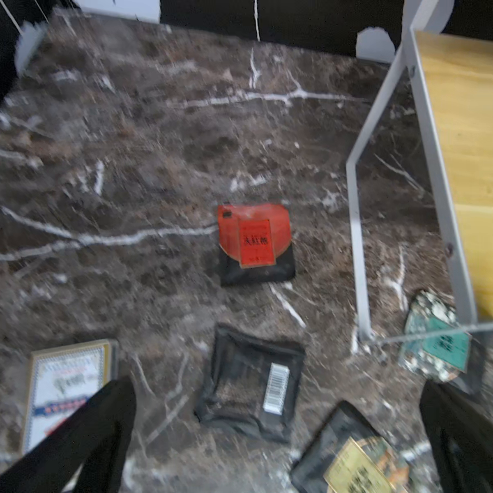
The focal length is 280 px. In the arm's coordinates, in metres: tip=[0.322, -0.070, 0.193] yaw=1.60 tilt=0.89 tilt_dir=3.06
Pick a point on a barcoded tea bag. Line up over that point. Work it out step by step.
Barcoded tea bag: pixel (255, 384)
Spot straight below the gripper: (262, 379)
Offset right in the image ≈ -0.006 m
Offset up in the image ≈ -0.004 m
Image right, in the arm's axes = (cos(yaw), sin(yaw)) = (cos(1.60), sin(1.60)) = (-0.029, 1.000)
Image up, in the arm's axes = (-sin(yaw), cos(yaw)) = (-1.000, -0.029)
Move = offset right × image right + offset up × image up = -0.006 × (-0.029, 1.000) + (-0.004) × (-1.000, -0.029) = (0.004, -0.006) m
Goal = tip + move = (0.322, -0.070) + (0.004, -0.006) = (0.326, -0.076) m
Distance to move = √(0.004² + (-0.006)²) = 0.007 m
Lined up before the move (within 0.02 m)? 0.007 < 0.02, so yes
